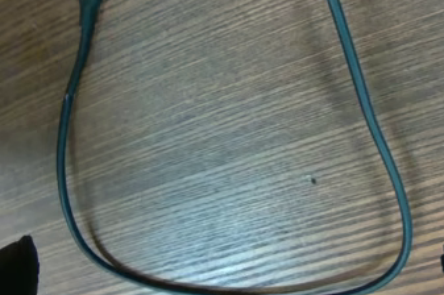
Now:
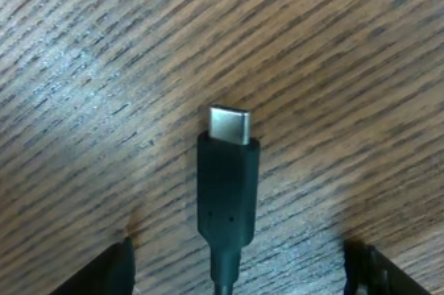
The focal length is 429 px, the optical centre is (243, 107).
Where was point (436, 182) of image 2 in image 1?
out of view
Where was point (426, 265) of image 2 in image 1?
[190, 42]
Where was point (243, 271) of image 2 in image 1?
[99, 32]
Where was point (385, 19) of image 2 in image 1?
out of view
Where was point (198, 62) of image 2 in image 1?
out of view
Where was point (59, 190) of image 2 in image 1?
out of view
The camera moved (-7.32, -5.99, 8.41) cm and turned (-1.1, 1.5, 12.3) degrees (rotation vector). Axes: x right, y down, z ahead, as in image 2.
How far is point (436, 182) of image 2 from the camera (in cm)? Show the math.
Match in image 1: out of view, so can't triangulate
Estimated depth ≈ 8.7 cm
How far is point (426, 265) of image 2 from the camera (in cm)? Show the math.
Match in image 1: (190, 42)
Lens distortion: small
Corrected for the turn = (190, 42) rotated by (1.1, -1.5, -12.3) degrees = (165, 47)
Disparity in x = 165 - 426 = -261 px
Pixels from centre = 165 - 243 = -78 px
Depth = (focal length * move right - pixels from centre * move ahead) / disparity = (429 * (-7.32) - (-78) * 8.41) / (-261) = (-3140.28 - (-655.98)) / (-261) = -2484.3 / (-261) = 9.5 cm
